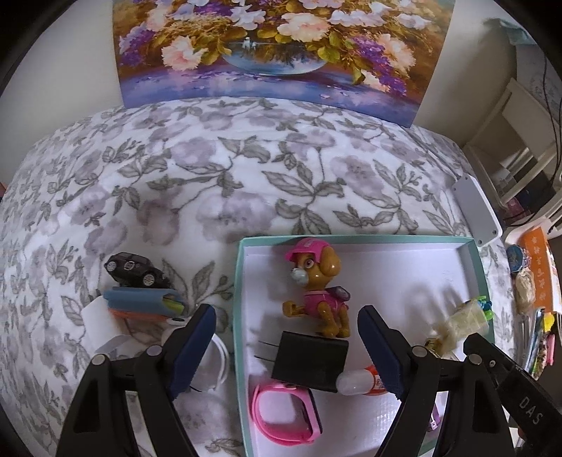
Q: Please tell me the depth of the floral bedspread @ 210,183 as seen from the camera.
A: Roughly 22.3 centimetres from the viewpoint.
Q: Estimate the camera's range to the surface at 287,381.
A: Roughly 13.2 centimetres from the viewpoint.
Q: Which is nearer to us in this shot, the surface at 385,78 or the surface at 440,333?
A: The surface at 440,333, I think.
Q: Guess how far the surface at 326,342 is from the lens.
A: 14.4 centimetres, roughly.
